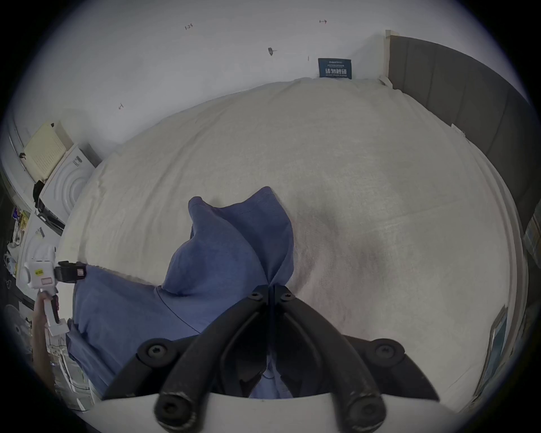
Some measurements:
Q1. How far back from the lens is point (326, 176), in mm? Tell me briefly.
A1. Point (326, 176) is at a depth of 203 millimetres.

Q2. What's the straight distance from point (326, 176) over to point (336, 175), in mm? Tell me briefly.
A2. Point (336, 175) lies at a distance from point (326, 176) of about 14 millimetres.

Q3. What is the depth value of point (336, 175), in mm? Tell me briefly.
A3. The distance between the lens and point (336, 175) is 201 millimetres.

